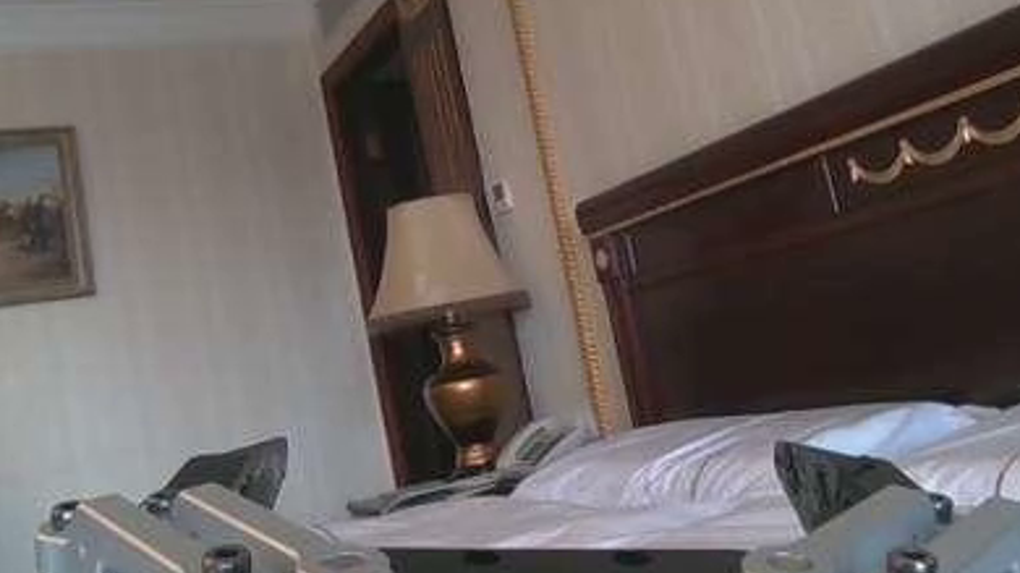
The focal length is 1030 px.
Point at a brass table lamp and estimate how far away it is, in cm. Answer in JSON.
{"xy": [445, 281], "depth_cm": 261.4}
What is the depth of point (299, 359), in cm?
386.3
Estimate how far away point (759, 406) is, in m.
1.95
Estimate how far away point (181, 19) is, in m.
3.96
